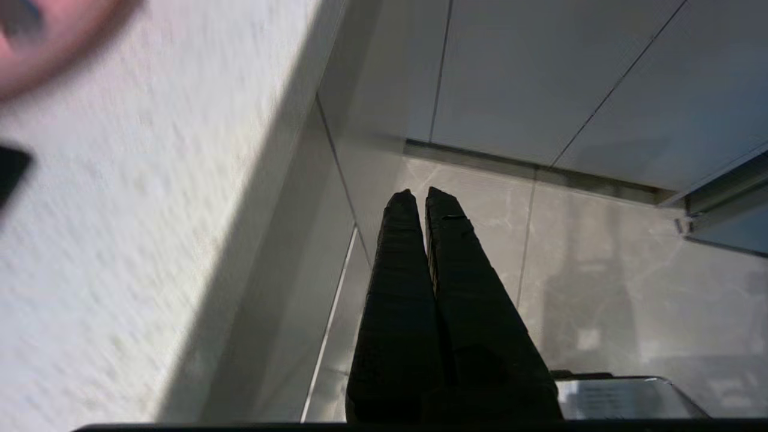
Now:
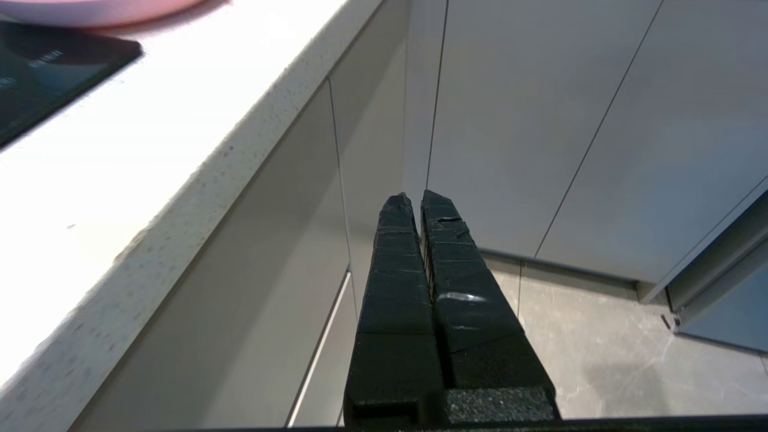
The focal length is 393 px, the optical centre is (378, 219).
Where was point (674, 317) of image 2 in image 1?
[689, 220]
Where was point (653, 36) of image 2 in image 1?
out of view
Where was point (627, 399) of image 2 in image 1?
[626, 303]
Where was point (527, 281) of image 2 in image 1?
[541, 186]
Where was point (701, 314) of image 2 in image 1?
[719, 224]
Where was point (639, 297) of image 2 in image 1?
[656, 202]
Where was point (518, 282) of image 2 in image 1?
[531, 187]
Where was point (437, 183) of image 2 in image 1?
[449, 92]
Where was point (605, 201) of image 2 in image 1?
[642, 115]
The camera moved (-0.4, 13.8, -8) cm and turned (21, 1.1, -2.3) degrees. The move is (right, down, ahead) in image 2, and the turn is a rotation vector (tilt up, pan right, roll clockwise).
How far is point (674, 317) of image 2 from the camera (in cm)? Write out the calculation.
Same point in image 1: (689, 220)
Lens distortion: small
Without the rotation = (689, 220) rotated by (-21, -1.1, 2.3) degrees = (697, 383)
Shift in y = 383 - 317 = 66 px
Pixels from centre = 383 - 219 = 164 px
Depth = (focal length * move down - pixels from centre * move ahead) / shift = (393 * 13.8 - 164 * (-8)) / 66 = (5423.4 - (-1312)) / 66 = 6735.4 / 66 = 102.1 cm
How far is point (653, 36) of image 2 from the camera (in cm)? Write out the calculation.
Same point in image 1: out of view, so can't triangulate
Depth: about 59.6 cm
